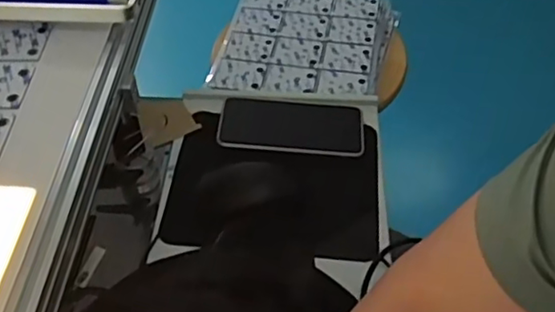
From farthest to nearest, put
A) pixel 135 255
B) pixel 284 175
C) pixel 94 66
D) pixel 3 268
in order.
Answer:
1. pixel 135 255
2. pixel 284 175
3. pixel 94 66
4. pixel 3 268

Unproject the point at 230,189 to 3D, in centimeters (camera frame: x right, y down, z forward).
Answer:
(-4.9, 3.4, 64.1)

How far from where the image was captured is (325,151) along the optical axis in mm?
673

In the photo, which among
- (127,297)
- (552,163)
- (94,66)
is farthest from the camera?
(94,66)

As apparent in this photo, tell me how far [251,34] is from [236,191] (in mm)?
347

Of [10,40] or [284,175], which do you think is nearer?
[10,40]

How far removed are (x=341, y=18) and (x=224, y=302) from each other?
56.0cm

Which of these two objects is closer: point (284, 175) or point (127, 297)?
point (127, 297)

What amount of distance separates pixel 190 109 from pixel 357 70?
0.255 meters

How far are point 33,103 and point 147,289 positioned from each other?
0.186 m

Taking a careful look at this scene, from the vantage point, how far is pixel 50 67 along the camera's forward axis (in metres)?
0.549

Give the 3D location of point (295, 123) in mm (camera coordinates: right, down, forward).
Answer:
(20, -38, 695)

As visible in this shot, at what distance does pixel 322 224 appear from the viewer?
0.624 m

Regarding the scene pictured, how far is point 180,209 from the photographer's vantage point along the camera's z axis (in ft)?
2.089

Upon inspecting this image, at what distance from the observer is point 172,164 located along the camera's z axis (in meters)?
0.683

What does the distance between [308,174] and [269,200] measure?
5.6cm

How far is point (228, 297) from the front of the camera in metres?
0.491

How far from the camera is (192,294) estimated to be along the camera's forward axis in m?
0.477

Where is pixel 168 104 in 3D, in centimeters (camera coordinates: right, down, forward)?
(-13.1, -6.2, 74.0)

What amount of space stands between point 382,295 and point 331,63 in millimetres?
498

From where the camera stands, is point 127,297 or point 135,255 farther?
point 135,255

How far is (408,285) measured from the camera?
41.0 centimetres

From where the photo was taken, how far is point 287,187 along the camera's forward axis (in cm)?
64.1
